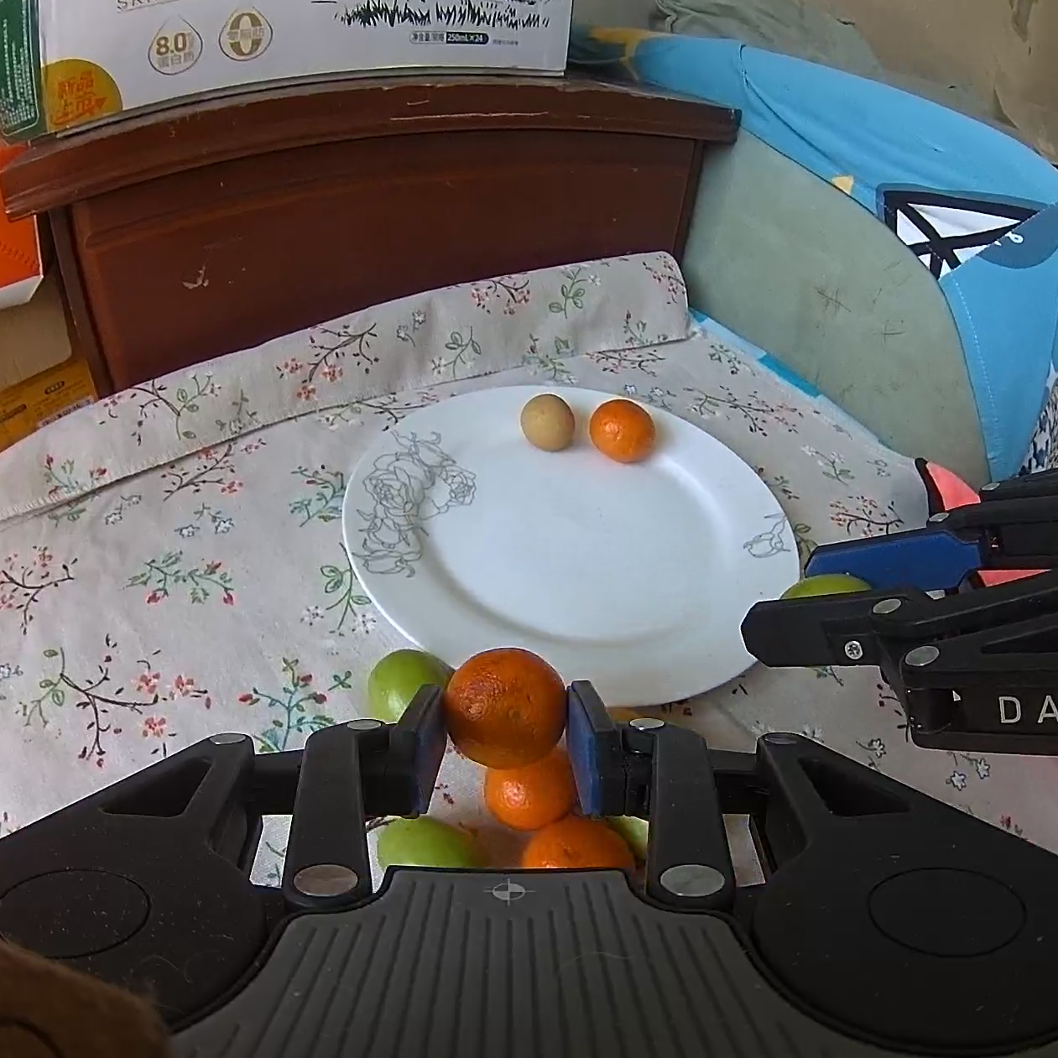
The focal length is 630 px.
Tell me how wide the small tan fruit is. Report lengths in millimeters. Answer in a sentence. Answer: To grasp the small tan fruit, the gripper must open about 27 millimeters.
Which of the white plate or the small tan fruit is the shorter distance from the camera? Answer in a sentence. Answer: Comparing how far the white plate and the small tan fruit are from the camera, the nearer is the white plate.
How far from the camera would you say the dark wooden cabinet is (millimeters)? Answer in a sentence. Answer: Relative to the camera, the dark wooden cabinet sits at a depth of 320 millimeters.
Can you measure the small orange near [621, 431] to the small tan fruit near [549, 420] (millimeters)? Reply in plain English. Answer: Straight-line distance, the small orange to the small tan fruit: 36 millimeters.
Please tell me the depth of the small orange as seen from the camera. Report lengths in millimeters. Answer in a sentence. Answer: The range from the camera to the small orange is 298 millimeters.
